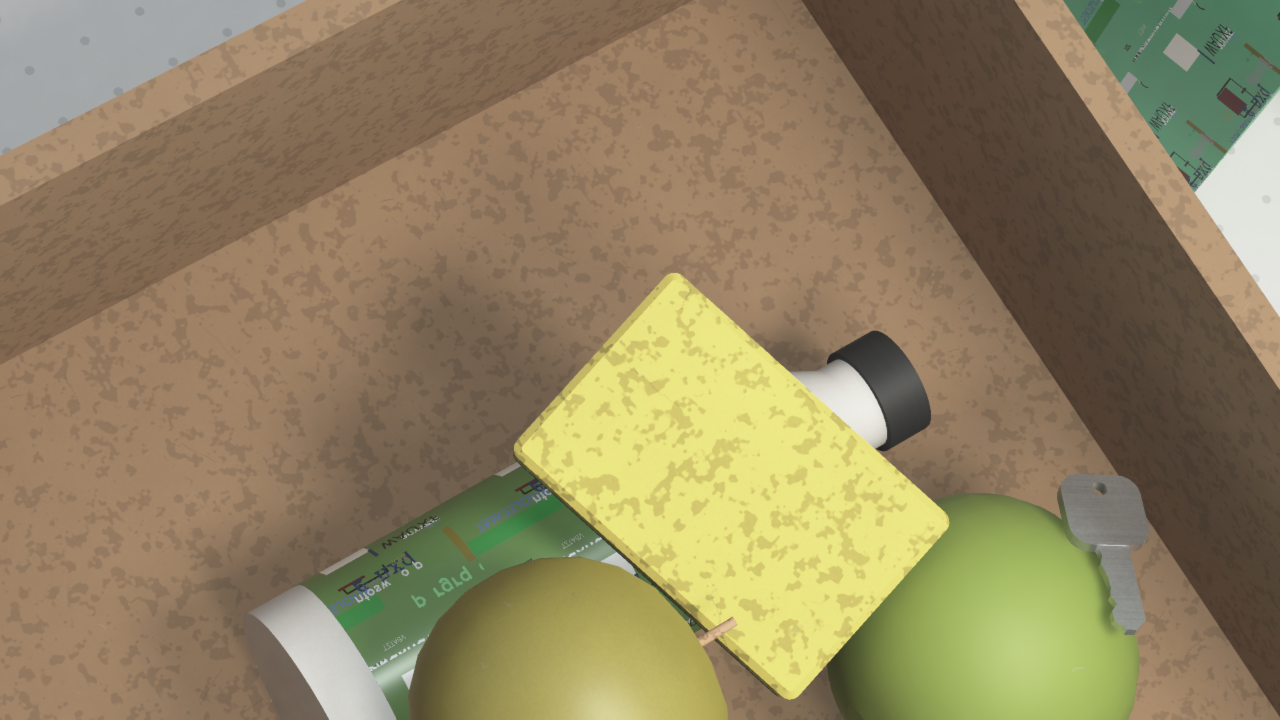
Is the surface at column 755, row 68 nearer than 24 inches to the camera or not?
no
If I'm looking through this camera, how far away is the sponge at column 730, row 486?
approximately 35.9 inches
Tell me if the key at column 1108, row 537 is nearer to the camera than 20 inches.
no
quick q: the surface at column 279, row 566 under 20 inches from the cam?
no
